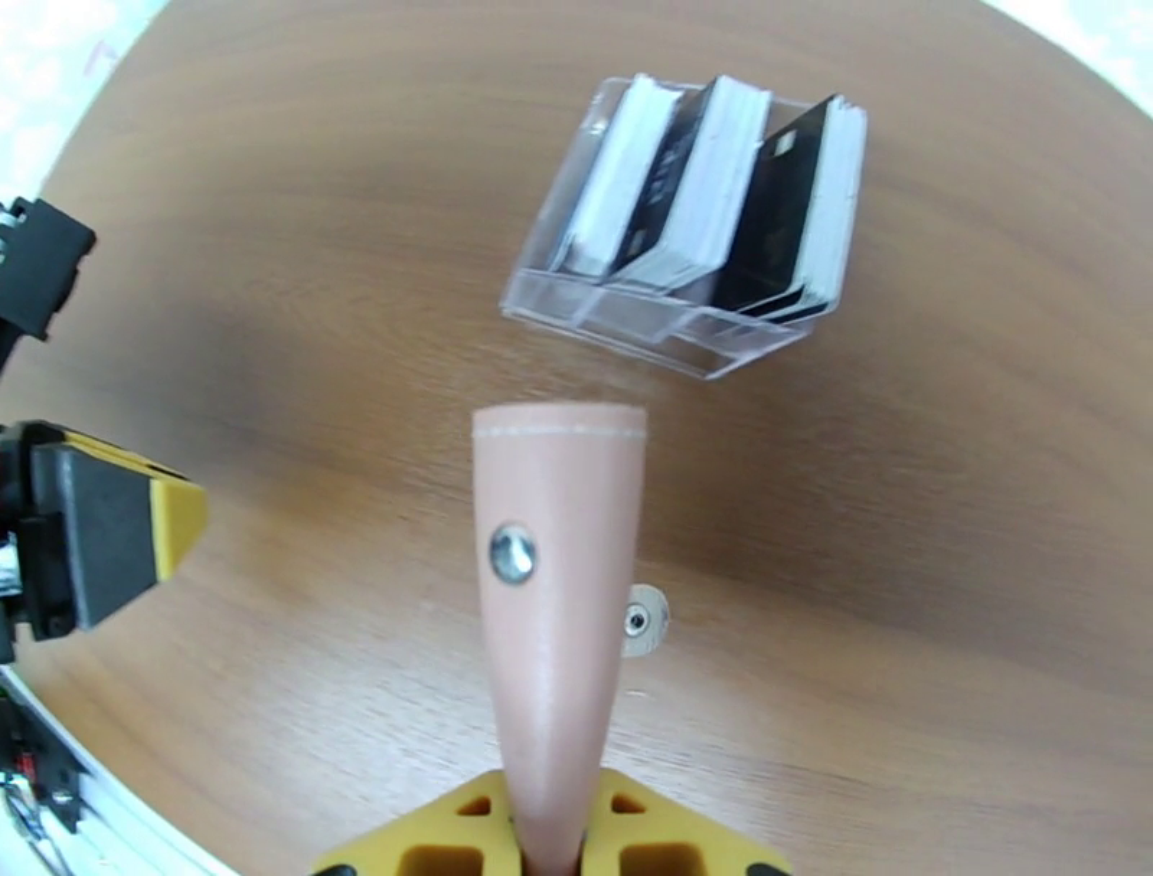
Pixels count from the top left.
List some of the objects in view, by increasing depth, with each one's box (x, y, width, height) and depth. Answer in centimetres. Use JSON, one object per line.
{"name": "business card stack", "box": [551, 73, 315, 253], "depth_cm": 17.7}
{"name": "clear plastic card holder", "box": [502, 78, 311, 301], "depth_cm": 20.2}

